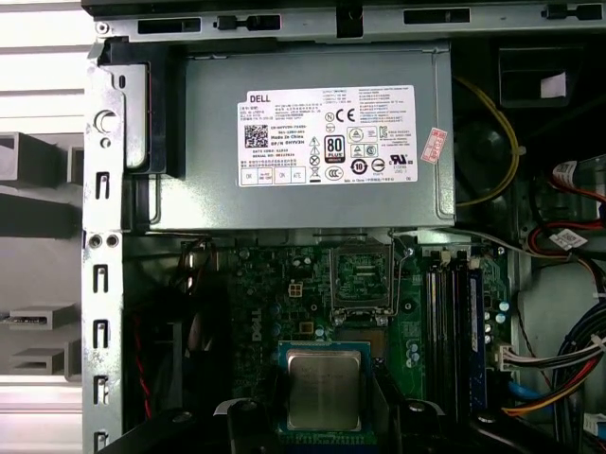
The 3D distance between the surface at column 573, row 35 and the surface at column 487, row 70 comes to 4.0 centimeters.
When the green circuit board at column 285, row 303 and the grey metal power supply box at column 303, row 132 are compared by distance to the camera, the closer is the grey metal power supply box.
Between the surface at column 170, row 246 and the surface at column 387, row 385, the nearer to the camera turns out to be the surface at column 387, row 385.
